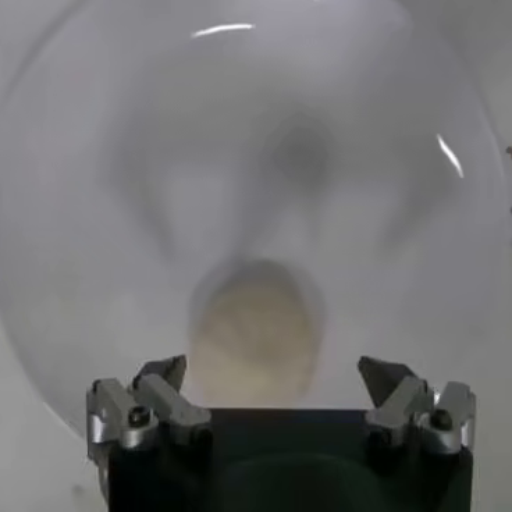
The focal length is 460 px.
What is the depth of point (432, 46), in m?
0.280
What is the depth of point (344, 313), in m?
0.302
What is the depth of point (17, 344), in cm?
27.3
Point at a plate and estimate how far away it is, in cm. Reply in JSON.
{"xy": [82, 210], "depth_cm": 27.4}
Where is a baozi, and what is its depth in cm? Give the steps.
Pixel: (258, 336)
Edge pixels: (192, 378), (311, 315)
Size in pixels = √((311 − 192)² + (378 − 315)²) = 135 px
True size ≈ 8.6 cm
Distance from the camera = focal length × true size / size in pixels = 460 × 8.6 / 135 = 29.3 cm
